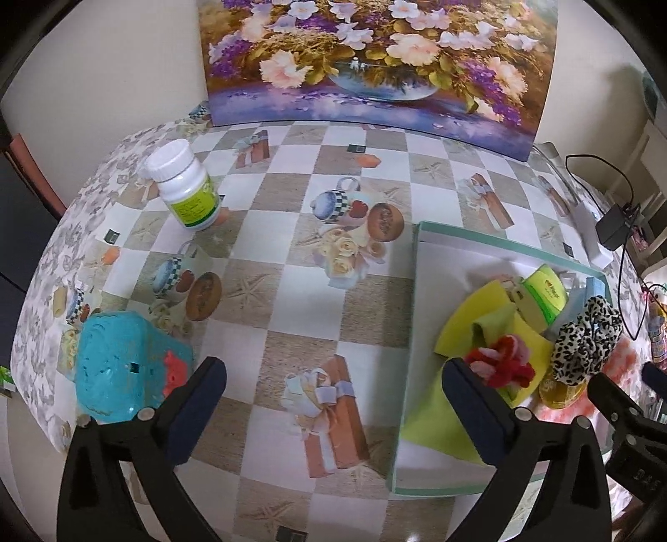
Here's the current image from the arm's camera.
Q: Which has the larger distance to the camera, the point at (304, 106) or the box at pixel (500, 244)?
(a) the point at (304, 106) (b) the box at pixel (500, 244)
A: (a) the point at (304, 106)
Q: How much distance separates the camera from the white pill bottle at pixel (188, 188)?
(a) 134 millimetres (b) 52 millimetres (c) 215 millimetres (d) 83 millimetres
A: (c) 215 millimetres
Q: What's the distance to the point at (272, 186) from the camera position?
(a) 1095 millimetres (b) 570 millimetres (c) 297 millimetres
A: (c) 297 millimetres
